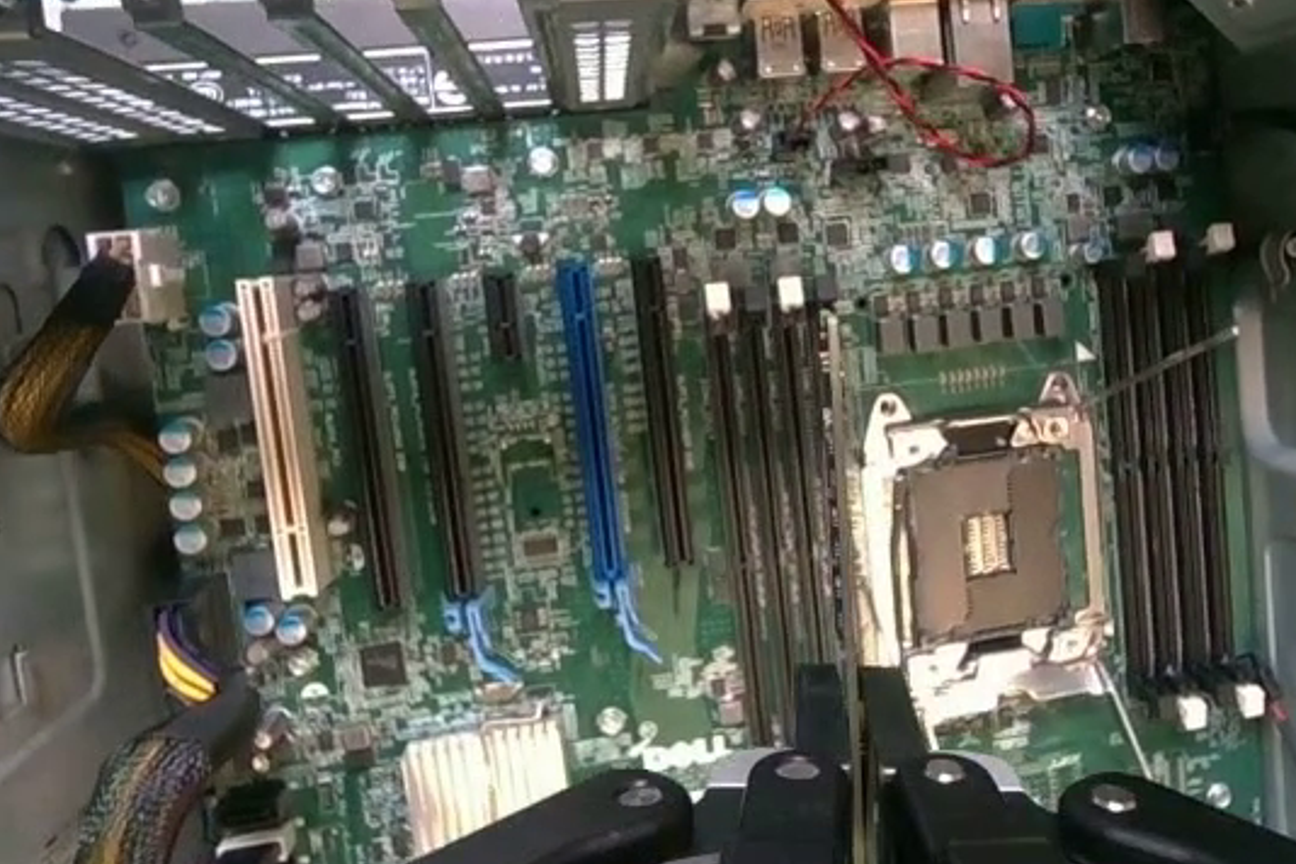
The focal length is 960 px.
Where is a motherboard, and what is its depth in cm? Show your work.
Location: (576, 425)
Opposite edges: (172, 491), (1230, 394)
Span in the image = √((1230 - 172)² + (491 - 394)²) = 1062 px
Physical span ≈ 31.8 cm
Distance = focal length × physical span / span in the image = 960 × 31.8 / 1062 = 28.7 cm
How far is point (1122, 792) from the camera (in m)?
0.100
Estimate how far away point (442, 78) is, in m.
0.218
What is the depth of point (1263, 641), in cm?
31.3
